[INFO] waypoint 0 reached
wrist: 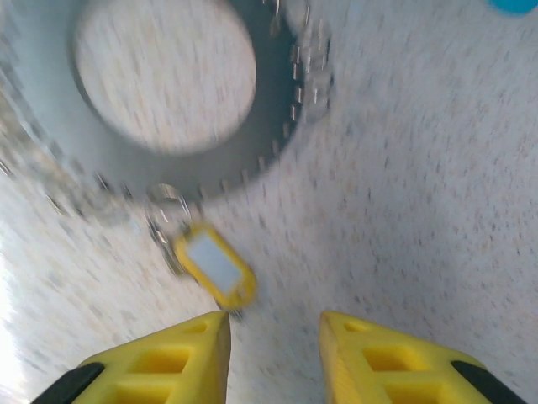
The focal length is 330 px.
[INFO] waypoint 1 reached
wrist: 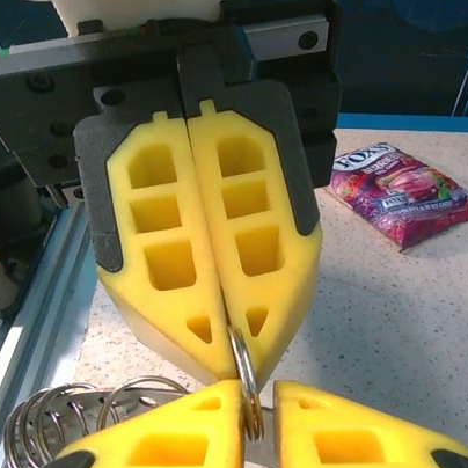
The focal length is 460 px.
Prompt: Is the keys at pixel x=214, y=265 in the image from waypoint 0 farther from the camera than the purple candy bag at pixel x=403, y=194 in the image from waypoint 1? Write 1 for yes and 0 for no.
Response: 0

